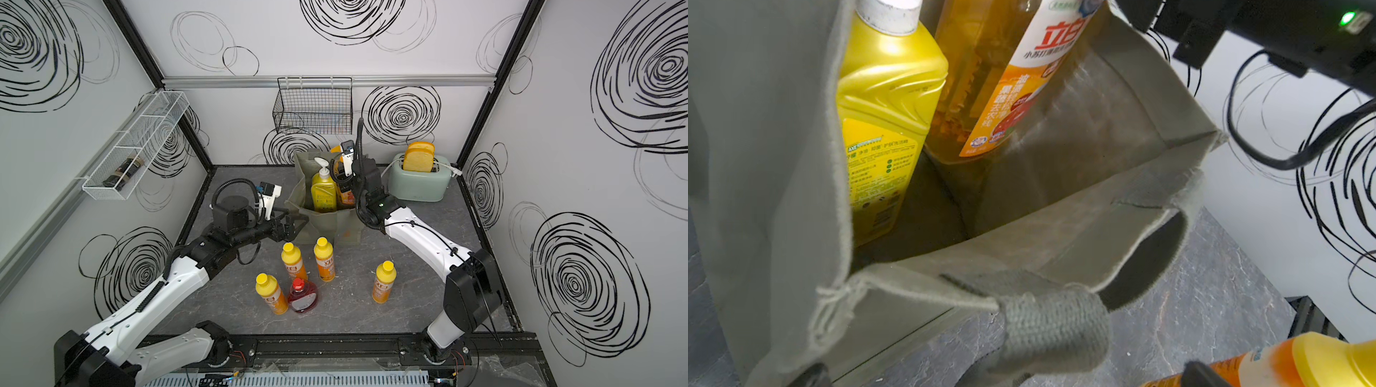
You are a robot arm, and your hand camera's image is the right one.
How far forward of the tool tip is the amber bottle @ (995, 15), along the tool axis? Close to 172 mm.
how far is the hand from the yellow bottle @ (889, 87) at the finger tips Approximately 170 mm.
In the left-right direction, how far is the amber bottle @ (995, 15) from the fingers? It's 6 mm left.
